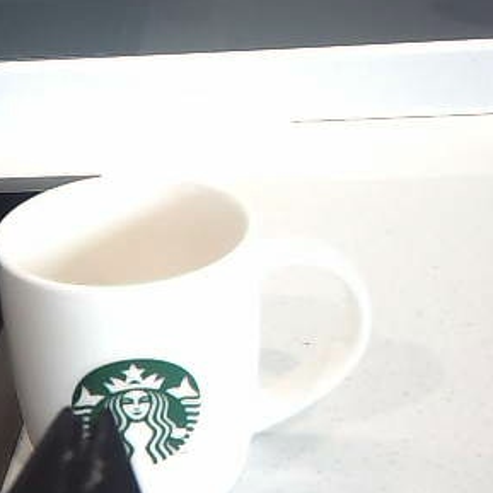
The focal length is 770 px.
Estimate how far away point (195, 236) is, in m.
0.279
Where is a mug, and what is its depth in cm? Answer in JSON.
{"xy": [135, 331], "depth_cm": 22.3}
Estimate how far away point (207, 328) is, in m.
0.230
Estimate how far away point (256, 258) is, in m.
0.247
